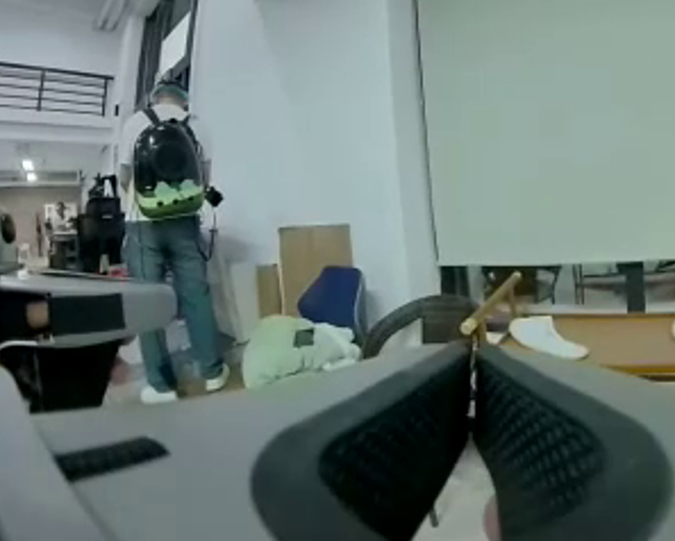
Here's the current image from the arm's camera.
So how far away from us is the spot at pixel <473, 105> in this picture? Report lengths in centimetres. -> 133.7
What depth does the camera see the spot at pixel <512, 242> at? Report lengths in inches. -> 53.4
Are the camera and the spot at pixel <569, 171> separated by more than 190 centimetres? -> Nope.
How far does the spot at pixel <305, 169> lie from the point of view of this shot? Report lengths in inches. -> 78.7
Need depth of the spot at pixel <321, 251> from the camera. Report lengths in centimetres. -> 198.5
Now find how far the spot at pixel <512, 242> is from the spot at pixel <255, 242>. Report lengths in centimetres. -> 178.8
